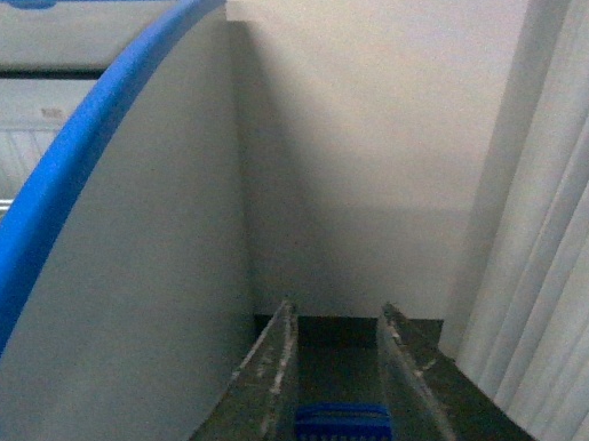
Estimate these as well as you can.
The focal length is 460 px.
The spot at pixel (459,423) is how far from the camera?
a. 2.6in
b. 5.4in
a
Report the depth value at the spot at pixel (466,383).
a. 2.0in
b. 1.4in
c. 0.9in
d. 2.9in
d
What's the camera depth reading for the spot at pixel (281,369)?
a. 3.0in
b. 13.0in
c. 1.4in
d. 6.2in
a
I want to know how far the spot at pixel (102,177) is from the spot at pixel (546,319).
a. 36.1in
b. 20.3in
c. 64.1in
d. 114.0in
b
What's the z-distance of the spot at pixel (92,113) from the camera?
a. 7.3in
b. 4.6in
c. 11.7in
c
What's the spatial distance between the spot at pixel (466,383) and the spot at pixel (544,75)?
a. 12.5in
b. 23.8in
b
